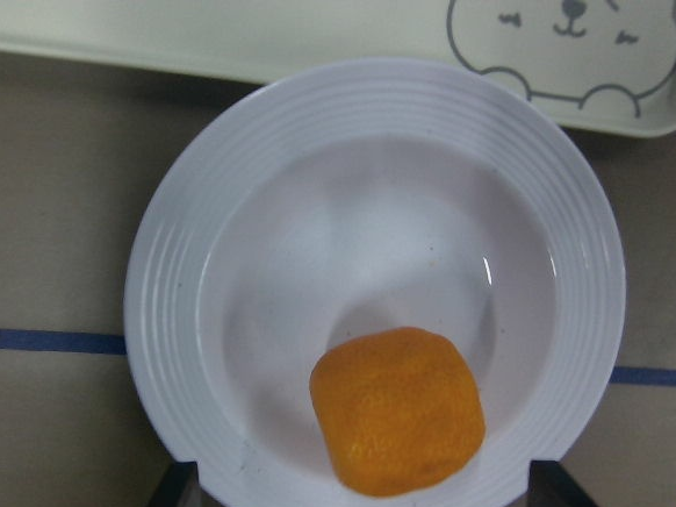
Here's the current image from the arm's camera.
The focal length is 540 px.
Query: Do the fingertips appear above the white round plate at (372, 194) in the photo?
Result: no
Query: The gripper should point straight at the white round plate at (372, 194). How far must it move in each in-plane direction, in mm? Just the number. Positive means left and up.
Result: -16, 89
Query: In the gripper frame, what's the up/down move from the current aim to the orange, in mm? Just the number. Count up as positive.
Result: 1
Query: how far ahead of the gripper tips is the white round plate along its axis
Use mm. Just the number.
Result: 124
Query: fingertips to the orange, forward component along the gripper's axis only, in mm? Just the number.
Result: 72
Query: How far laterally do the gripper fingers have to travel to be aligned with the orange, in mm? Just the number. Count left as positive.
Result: -22
